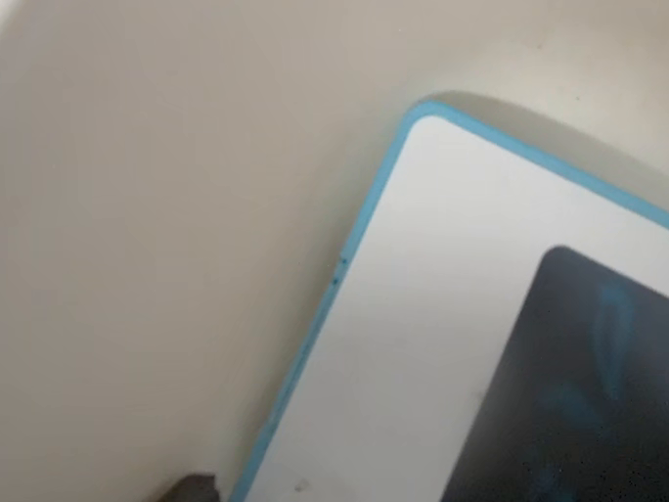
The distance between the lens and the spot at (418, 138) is 10.6 centimetres.
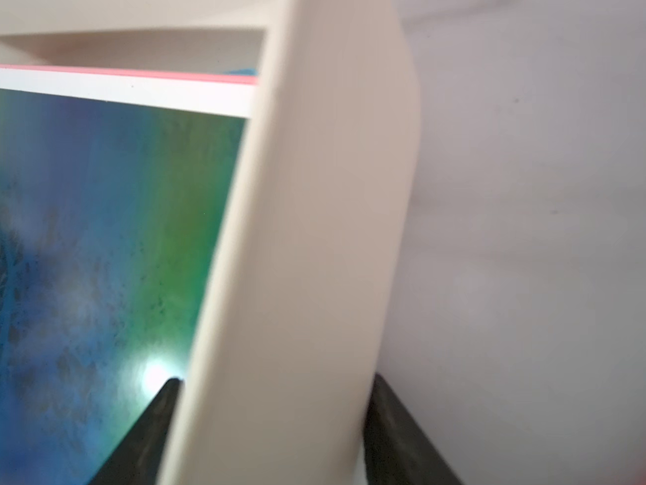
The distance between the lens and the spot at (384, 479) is 9.0 centimetres.
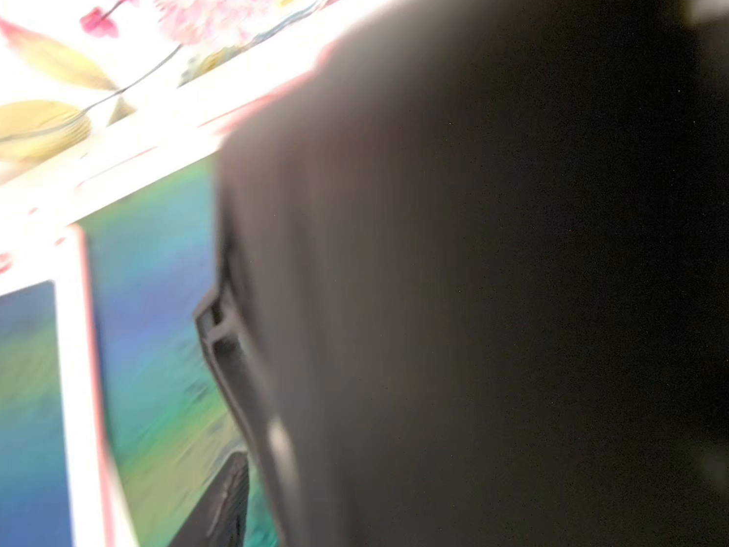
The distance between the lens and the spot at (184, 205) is 15.6 centimetres.
